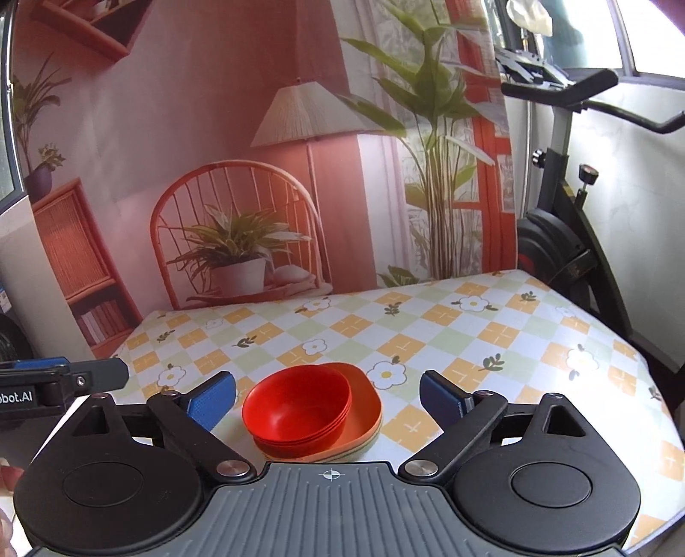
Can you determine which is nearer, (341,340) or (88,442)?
(88,442)

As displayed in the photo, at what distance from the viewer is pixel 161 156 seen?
0.588 metres

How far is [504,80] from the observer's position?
1.835ft

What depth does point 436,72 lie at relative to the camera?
559 mm

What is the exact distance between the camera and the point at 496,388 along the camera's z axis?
36.7cm

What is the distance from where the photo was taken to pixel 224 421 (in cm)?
40.5

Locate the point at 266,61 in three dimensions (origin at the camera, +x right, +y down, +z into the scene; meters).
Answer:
(-0.127, -0.494, 0.522)

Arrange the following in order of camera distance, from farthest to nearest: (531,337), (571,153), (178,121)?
1. (571,153)
2. (178,121)
3. (531,337)

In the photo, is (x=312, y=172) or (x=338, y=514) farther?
(x=312, y=172)

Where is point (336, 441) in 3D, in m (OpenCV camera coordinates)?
(0.009, 0.148, 0.312)

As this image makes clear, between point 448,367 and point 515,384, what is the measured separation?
10.1 centimetres

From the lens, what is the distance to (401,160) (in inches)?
26.10

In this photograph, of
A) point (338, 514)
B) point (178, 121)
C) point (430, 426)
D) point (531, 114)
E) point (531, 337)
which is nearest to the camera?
point (338, 514)

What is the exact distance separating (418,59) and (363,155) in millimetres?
274

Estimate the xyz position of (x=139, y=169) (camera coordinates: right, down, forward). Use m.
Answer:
(-0.425, -0.295, 0.592)

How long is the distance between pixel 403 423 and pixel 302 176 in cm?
53.6

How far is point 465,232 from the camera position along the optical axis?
73.6 centimetres

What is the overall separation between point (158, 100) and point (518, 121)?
113.8 cm

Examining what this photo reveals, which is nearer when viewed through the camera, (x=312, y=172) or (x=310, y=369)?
(x=310, y=369)

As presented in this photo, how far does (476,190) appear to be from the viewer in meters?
0.688

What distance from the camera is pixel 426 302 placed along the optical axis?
22.97 inches

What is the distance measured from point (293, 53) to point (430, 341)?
2.043ft

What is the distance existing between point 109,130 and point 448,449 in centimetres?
81.9
